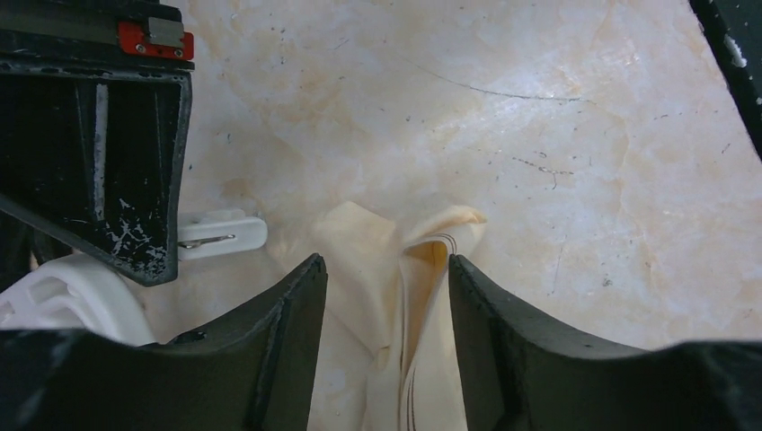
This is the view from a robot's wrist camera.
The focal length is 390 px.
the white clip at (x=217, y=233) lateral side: left
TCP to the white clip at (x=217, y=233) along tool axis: 18 millimeters
